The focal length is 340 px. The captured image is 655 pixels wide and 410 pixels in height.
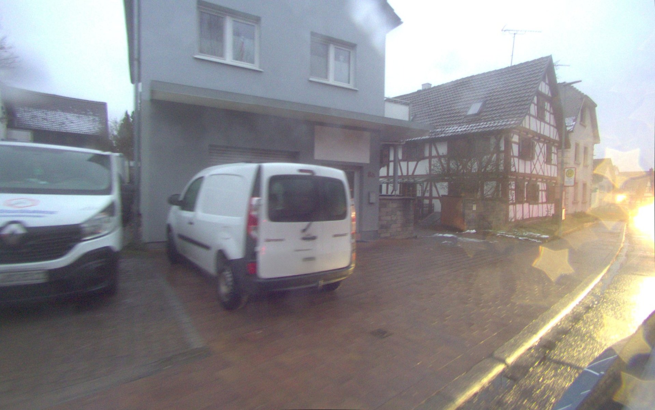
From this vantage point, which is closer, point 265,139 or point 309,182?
point 309,182

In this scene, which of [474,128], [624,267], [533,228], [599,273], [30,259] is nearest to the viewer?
[30,259]

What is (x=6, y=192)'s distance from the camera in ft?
12.2

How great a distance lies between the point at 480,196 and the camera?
57.0ft

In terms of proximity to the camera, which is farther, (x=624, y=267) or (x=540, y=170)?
(x=540, y=170)

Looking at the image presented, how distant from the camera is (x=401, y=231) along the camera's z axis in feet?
37.3

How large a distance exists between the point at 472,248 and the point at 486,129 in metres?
8.93

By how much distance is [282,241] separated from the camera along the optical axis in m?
3.93

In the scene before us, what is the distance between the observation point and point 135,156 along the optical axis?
736 centimetres

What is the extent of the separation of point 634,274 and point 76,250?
1026 cm

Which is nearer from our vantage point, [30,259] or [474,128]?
[30,259]

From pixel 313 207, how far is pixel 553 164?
21.3 metres

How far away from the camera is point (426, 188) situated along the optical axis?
19818 millimetres

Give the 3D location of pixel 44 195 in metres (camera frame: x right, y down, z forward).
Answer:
(-3.16, -0.06, 3.85)

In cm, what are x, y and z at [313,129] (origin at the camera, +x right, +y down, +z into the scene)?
(-28, -188, 927)

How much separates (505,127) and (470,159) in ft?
8.12

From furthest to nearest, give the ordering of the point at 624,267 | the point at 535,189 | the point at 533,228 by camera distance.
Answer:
the point at 535,189
the point at 533,228
the point at 624,267

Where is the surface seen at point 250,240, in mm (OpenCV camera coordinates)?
(-824, 426, 3866)

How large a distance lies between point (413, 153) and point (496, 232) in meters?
8.17

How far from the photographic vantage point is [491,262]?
788 cm

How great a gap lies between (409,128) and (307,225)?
7.41 metres

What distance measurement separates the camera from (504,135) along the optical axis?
53.7 feet

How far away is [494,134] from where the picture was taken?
16.7 m
